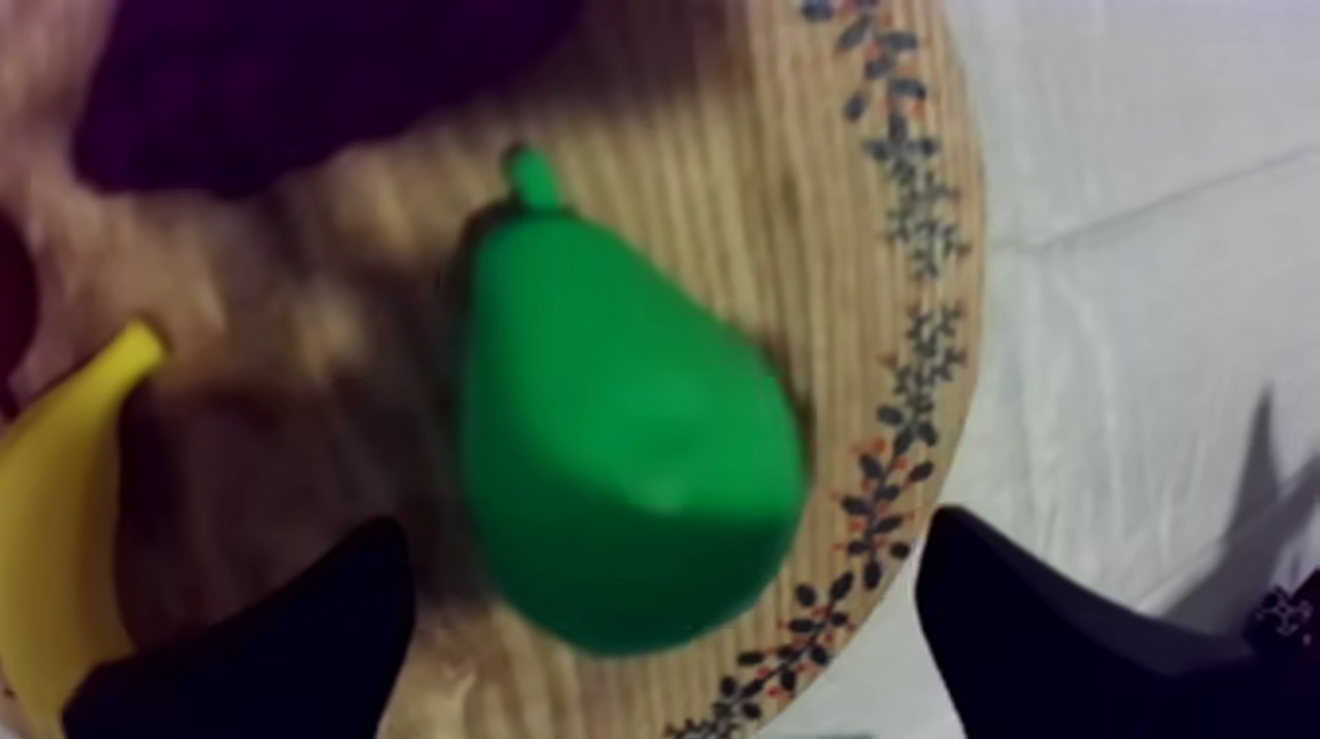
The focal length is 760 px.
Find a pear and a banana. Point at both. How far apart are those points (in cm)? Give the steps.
Pear: at (629, 458), depth ≈ 12.3 cm
Banana: at (61, 622), depth ≈ 12.4 cm
Gap across the image ≈ 13.5 cm
Depth gap = 12.4 − 12.3 = 0.1 cm
Total distance = √(gap across the image² + depth gap²) = √(13.5² + 0.1²) = 13.5 cm
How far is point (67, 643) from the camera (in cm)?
12.5
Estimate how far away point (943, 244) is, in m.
0.183
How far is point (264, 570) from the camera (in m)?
0.169
